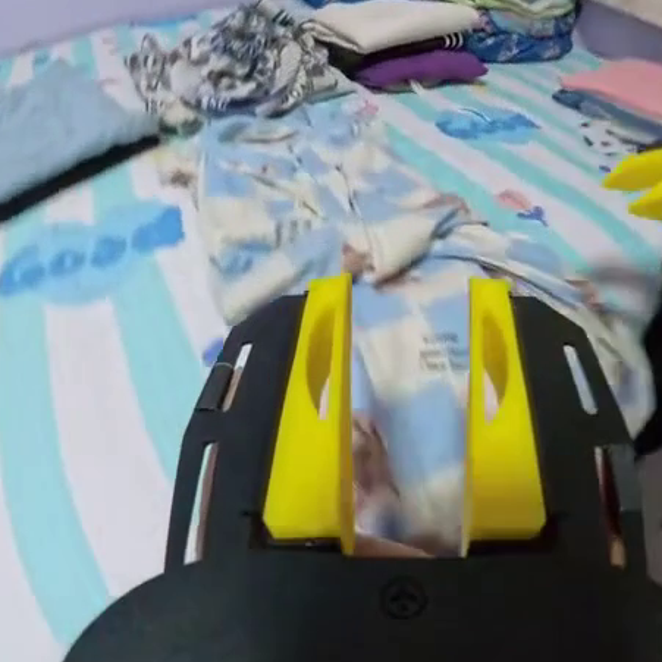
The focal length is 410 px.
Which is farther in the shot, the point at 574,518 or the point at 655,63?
the point at 655,63

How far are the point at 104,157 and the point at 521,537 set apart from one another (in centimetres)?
77.9

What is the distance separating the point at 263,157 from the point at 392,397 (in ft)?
1.505

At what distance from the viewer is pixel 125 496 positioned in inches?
12.51

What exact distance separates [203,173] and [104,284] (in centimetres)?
23.1

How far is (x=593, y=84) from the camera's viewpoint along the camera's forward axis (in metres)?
0.788

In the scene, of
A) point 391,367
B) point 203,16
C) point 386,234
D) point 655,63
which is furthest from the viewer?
point 203,16

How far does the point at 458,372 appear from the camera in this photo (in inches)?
15.11

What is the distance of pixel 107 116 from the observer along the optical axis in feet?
2.009

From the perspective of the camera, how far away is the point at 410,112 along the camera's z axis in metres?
0.766

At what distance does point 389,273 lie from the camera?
0.461 metres

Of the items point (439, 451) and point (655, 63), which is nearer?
point (439, 451)

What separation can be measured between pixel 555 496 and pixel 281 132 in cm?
73.5

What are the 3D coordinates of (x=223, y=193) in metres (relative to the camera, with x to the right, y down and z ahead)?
(-0.157, -0.190, 0.563)

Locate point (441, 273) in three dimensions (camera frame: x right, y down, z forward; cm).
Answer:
(12.7, -6.6, 46.1)

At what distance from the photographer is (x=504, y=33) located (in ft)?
3.138

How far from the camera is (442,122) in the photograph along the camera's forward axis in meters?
0.744

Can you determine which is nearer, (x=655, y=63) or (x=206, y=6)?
(x=655, y=63)

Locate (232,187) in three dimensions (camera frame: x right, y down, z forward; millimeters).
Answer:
(-148, -204, 575)

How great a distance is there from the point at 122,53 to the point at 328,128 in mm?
879

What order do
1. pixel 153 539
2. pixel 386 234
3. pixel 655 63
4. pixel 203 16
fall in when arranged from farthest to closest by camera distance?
pixel 203 16 → pixel 655 63 → pixel 386 234 → pixel 153 539

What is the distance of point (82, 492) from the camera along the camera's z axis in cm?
31.7

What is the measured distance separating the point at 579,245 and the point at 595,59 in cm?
120.0
